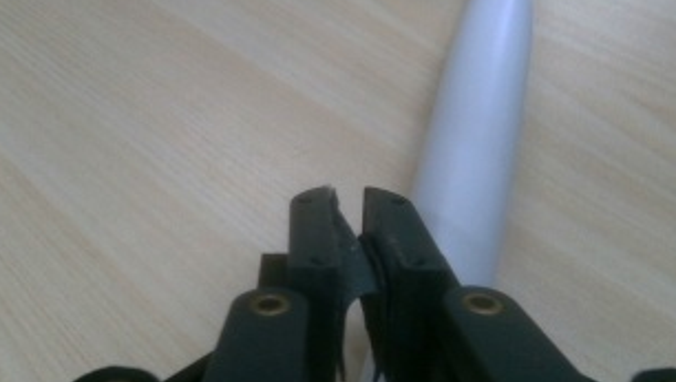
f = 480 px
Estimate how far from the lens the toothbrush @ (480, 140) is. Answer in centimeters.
14.1 cm

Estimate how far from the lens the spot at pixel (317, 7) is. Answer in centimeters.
18.4 cm

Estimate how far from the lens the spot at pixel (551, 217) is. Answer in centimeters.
14.6 cm

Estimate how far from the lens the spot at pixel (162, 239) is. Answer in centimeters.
14.4 cm

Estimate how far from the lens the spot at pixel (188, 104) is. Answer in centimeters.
16.5 cm

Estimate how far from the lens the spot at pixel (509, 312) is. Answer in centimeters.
7.0 cm

